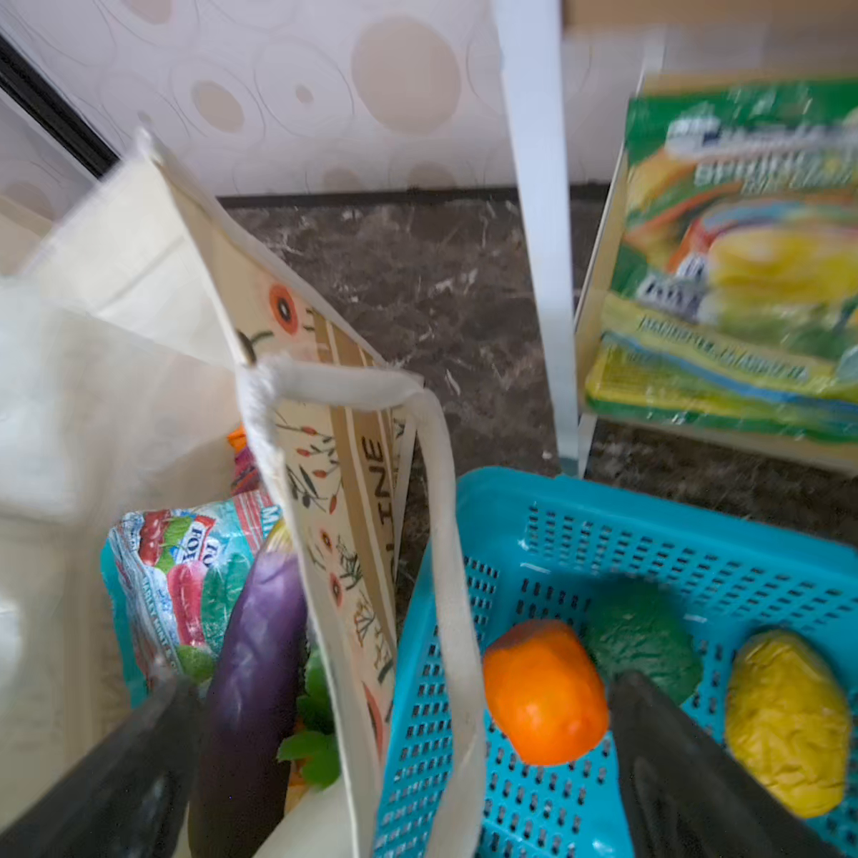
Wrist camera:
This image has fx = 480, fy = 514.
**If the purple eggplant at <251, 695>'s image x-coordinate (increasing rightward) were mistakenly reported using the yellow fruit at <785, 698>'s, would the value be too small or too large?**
too large

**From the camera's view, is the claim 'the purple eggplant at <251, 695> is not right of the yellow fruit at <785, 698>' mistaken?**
no

